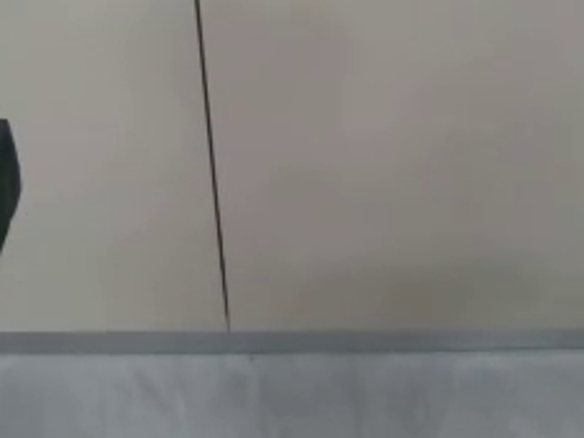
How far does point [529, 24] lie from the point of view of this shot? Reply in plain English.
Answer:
It's about 47.8 cm away.
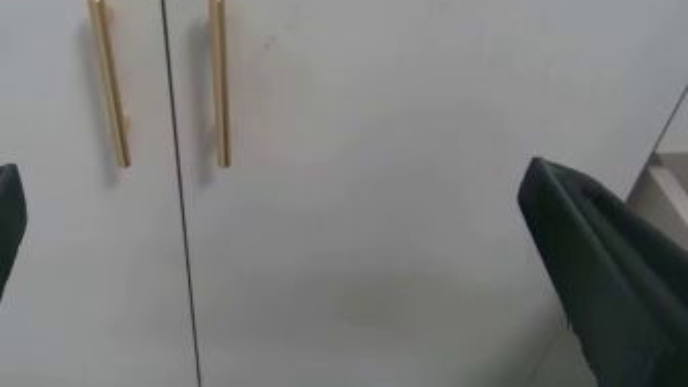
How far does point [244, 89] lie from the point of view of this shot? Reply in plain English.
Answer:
It's about 48.2 cm away.
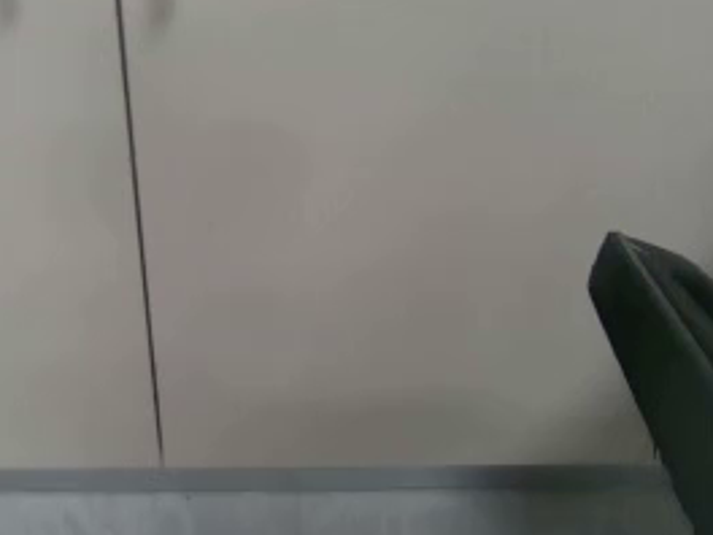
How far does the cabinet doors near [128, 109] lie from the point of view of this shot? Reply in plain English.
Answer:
It's about 45.7 cm away.
